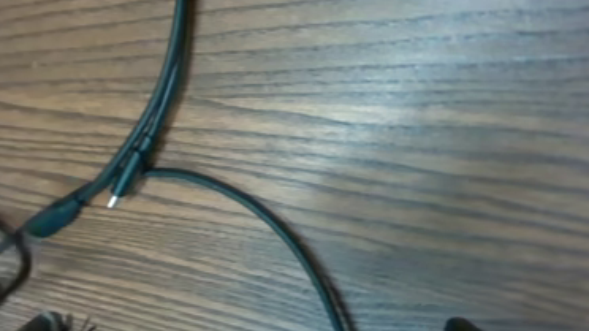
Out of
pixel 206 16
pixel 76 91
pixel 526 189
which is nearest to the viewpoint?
pixel 526 189

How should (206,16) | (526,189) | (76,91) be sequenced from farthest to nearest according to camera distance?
(76,91) → (206,16) → (526,189)

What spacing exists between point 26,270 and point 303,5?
18.8cm

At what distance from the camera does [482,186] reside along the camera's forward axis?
18.5 centimetres

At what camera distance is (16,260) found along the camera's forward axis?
25.3cm

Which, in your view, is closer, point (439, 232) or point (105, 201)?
point (439, 232)

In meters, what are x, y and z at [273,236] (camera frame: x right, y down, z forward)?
(-0.009, 0.029, 0.210)

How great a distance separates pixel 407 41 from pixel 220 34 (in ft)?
0.24

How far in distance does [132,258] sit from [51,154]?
0.210 feet

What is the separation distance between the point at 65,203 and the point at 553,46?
0.21 m

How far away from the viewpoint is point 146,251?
0.23 m

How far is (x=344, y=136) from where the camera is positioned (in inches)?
7.76

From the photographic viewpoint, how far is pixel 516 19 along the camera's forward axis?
0.576 ft

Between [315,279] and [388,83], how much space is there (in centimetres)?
8.1

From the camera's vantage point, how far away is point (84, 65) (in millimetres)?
227

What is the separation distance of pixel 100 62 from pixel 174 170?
0.197ft

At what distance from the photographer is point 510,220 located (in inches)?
7.24

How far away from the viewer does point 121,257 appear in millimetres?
234

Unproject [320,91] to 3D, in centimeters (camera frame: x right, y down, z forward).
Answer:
(1.0, -2.9, 19.7)

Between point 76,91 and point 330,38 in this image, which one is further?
point 76,91

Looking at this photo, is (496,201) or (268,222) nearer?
(496,201)

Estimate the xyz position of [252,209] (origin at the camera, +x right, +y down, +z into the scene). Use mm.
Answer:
(-18, 18, 211)

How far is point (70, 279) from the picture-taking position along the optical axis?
0.24 meters
